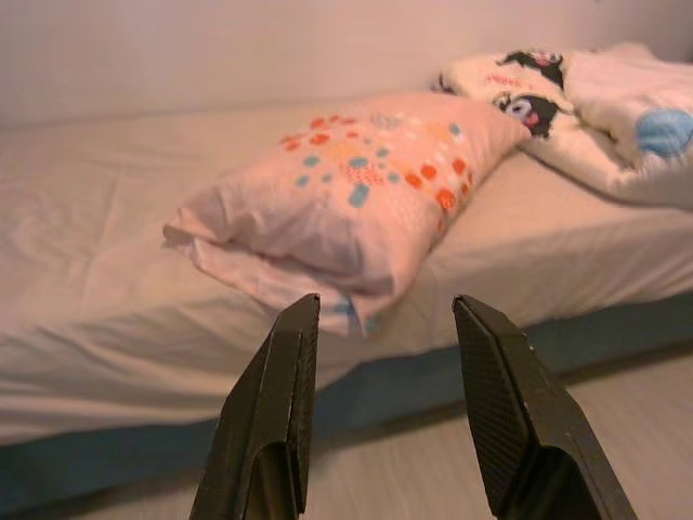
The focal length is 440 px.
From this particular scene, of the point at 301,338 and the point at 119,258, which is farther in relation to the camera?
the point at 119,258

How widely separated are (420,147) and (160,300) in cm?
45.8

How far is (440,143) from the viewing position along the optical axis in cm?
73.4

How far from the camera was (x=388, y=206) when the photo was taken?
0.598m

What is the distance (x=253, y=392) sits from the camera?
76 mm

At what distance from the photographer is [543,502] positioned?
71 millimetres

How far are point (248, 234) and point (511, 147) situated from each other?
24.10 inches

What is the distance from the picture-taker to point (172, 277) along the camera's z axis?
25.51 inches

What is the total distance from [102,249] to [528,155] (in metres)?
0.877

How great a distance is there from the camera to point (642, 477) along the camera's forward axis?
85.2cm

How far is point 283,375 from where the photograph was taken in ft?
0.257

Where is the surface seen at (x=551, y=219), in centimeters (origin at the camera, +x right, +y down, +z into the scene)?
(34.9, -6.0, 74.7)

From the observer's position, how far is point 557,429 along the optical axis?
0.225ft

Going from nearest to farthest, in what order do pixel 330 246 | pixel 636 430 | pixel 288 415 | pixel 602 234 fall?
pixel 288 415
pixel 330 246
pixel 602 234
pixel 636 430

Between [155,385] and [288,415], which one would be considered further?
[155,385]

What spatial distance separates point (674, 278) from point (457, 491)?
22.59 inches

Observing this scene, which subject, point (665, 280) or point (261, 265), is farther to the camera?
point (665, 280)

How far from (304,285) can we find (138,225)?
0.366 metres

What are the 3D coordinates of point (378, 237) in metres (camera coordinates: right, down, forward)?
(0.040, -0.022, 0.570)

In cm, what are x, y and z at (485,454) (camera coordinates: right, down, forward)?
(2.8, 4.0, 8.8)

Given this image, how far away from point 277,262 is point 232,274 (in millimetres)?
69

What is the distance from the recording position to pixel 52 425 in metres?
0.627

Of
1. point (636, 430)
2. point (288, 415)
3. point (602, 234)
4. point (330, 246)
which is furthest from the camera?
point (636, 430)
